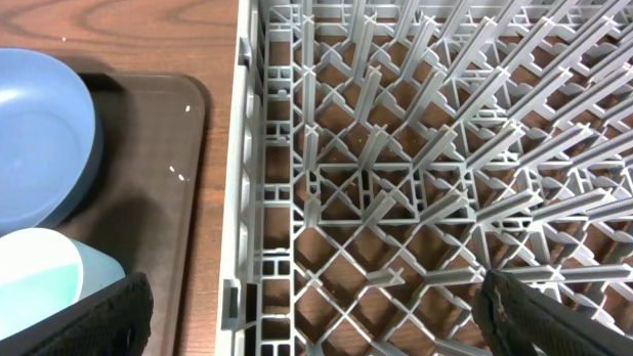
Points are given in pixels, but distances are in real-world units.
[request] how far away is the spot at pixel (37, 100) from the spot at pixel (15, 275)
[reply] Close to 19.9 centimetres.
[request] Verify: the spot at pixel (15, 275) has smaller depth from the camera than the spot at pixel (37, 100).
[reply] Yes
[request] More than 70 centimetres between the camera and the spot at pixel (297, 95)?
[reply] No
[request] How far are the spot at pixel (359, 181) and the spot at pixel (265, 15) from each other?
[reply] Straight line: 21.6 centimetres.
